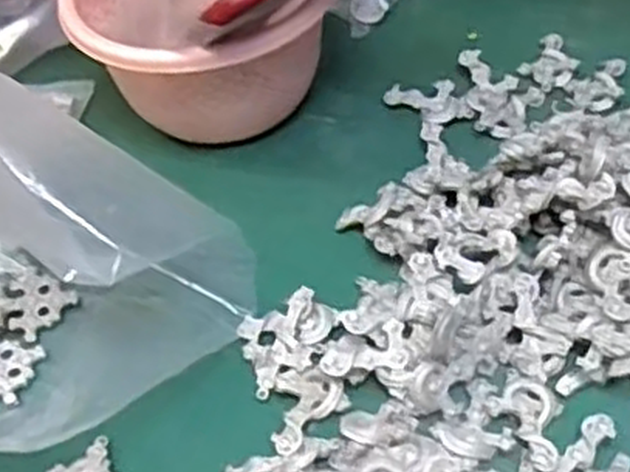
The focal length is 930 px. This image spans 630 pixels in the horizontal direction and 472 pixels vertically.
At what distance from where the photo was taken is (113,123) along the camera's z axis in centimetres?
56.0

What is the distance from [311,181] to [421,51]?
117 millimetres

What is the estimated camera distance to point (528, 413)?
39.1cm

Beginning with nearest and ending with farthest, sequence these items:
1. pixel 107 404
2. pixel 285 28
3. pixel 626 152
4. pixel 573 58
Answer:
pixel 107 404
pixel 626 152
pixel 285 28
pixel 573 58

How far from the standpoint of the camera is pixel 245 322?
17.28 inches

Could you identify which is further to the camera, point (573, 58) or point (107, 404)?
point (573, 58)

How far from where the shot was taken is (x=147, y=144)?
0.550 metres

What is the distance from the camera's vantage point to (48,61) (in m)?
0.595

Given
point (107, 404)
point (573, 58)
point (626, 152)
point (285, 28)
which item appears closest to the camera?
point (107, 404)

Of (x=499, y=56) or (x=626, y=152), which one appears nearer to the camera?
(x=626, y=152)

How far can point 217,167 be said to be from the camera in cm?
53.7

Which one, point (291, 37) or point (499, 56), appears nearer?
point (291, 37)

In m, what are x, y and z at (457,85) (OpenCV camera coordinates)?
(0.081, -0.086, 0.529)

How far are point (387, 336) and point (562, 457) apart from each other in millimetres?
89

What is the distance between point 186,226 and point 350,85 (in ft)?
0.522

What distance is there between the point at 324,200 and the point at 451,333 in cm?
13.1

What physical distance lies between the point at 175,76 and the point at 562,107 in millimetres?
216

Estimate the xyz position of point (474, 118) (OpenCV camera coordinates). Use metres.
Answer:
(0.089, -0.065, 0.514)

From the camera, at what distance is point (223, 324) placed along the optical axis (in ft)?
1.437

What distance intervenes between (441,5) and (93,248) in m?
0.323

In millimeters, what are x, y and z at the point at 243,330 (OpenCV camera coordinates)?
(-34, 44, 435)

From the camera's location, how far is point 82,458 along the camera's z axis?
1.319ft

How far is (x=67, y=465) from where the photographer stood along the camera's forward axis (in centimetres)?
40.4
